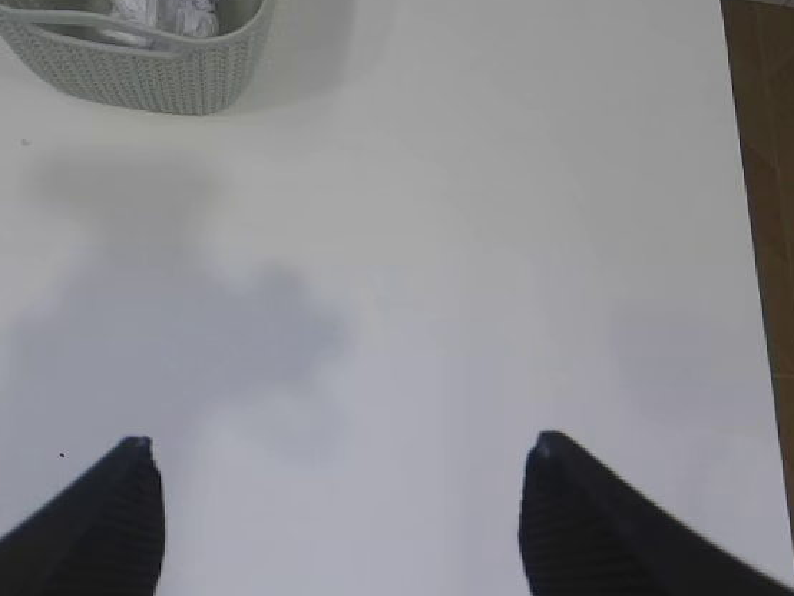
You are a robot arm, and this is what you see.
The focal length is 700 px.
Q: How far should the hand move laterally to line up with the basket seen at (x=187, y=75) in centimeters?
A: left: 7.4
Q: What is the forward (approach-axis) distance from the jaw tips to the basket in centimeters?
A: 28.8
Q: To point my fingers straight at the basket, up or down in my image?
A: up
